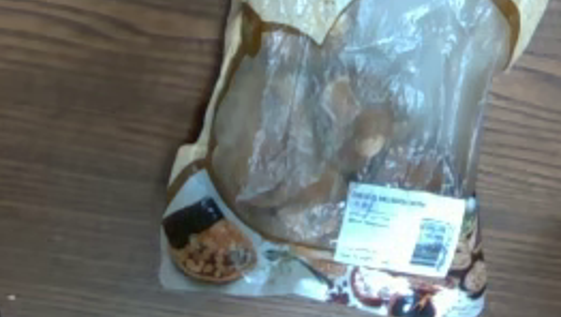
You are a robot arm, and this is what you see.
real distance the spot at pixel (285, 200) to the spot at pixel (422, 225) = 2 inches
depth of the spot at pixel (285, 200) = 12 inches
sensor-to-spot at pixel (118, 56) distance = 12 inches
the spot at pixel (35, 73) camera range = 13 inches
the spot at pixel (427, 266) distance from viewpoint = 12 inches
the spot at pixel (125, 238) vs the spot at pixel (422, 225) farther = the spot at pixel (125, 238)
